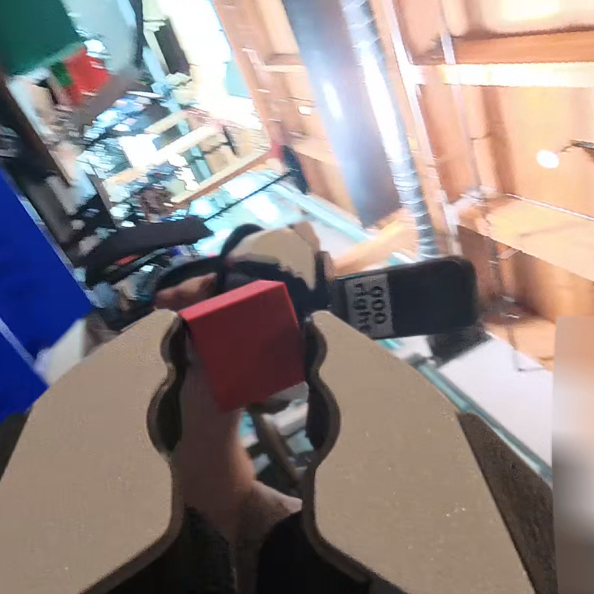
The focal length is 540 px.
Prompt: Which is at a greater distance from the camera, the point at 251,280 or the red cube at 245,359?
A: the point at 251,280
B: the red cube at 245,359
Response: A

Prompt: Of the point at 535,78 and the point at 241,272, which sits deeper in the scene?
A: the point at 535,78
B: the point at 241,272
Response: A

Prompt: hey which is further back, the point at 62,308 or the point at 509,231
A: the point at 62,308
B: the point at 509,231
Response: B

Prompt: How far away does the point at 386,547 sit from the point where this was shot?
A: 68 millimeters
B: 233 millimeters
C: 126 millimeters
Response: A

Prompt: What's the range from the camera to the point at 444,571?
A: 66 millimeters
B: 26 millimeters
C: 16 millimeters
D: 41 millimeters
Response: A

